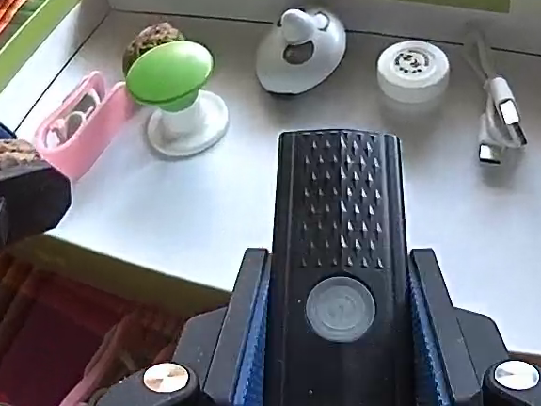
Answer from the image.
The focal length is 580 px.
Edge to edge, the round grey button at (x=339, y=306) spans 1.3 centimetres.
